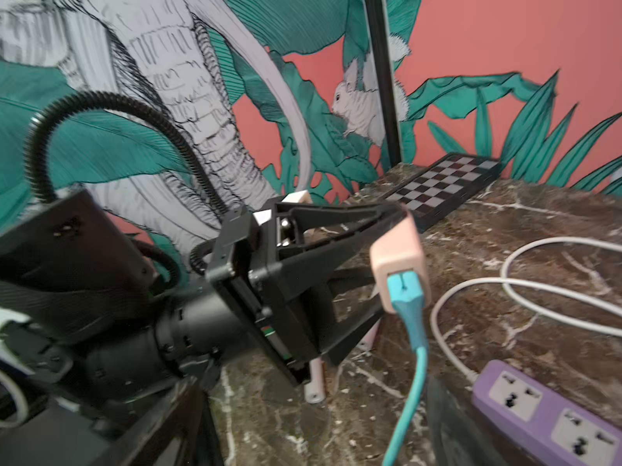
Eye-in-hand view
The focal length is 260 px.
closer to camera (the table seen at (547, 276) vs the point at (234, 221)):
The point at (234, 221)
true distance the point at (167, 145) to the purple pwr strip seen at (547, 404):
25.8 inches
the purple pwr strip seen at (547, 404) distance from viewpoint:
9.4 inches
the point at (331, 451) distance to camera:
11.4 inches
